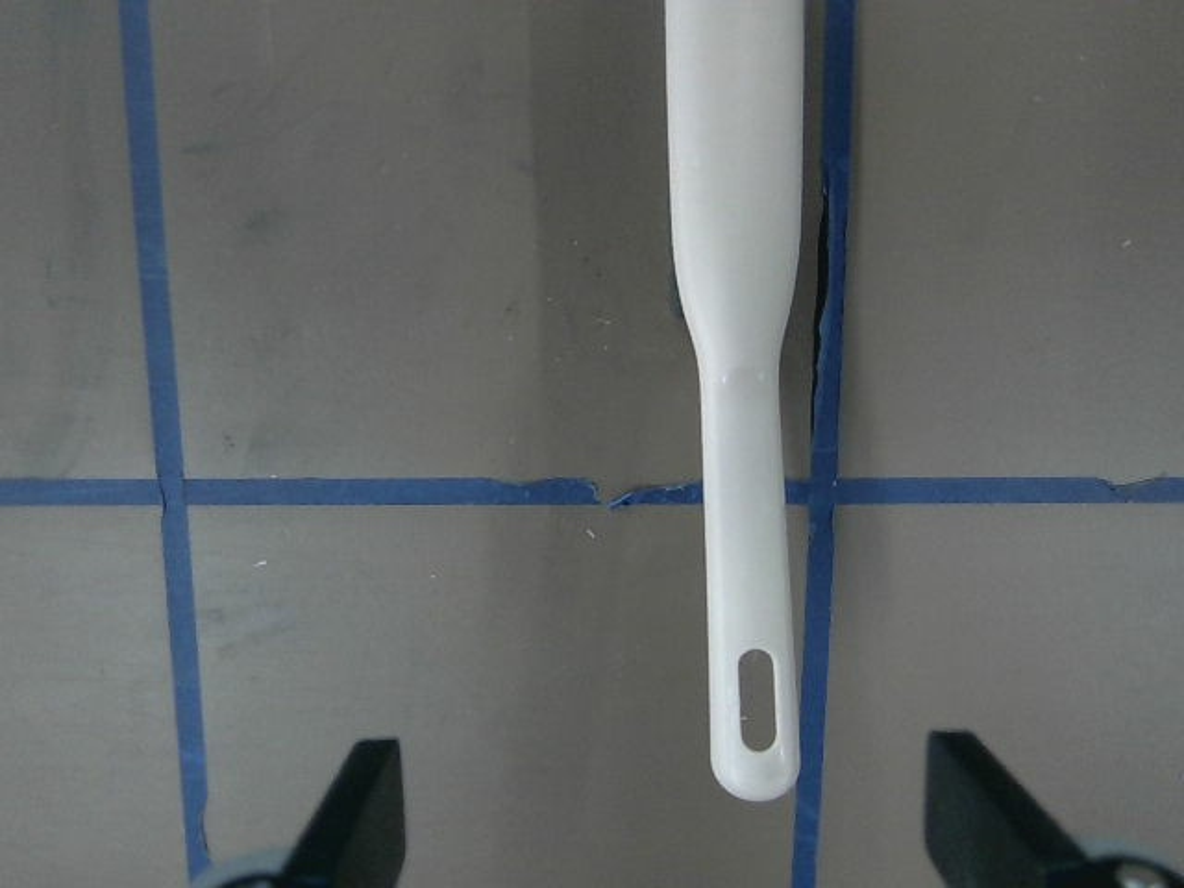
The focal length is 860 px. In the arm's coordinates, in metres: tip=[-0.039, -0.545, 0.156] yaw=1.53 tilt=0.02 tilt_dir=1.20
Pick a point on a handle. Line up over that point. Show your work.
Handle: pixel (750, 618)
Spot straight below the gripper: (620, 558)
Error right in the image ≈ 0.033 m
Error up in the image ≈ 0.001 m
Image right, in the arm's axes = (cos(yaw), sin(yaw)) = (cos(1.53), sin(1.53)) = (0.041, 0.999)
Image up, in the arm's axes = (-sin(yaw), cos(yaw)) = (-0.999, 0.041)
Move = error right × image right + error up × image up = 0.033 × (0.041, 0.999) + 0.001 × (-0.999, 0.041) = (0.000, 0.033) m
New position = tip + move = (-0.039, -0.545) + (0.000, 0.033) = (-0.039, -0.512) m
Distance to move = √(0.000² + 0.033²) = 0.033 m
Lined up already (within 0.02 m)? 0.033 ≥ 0.02, so no
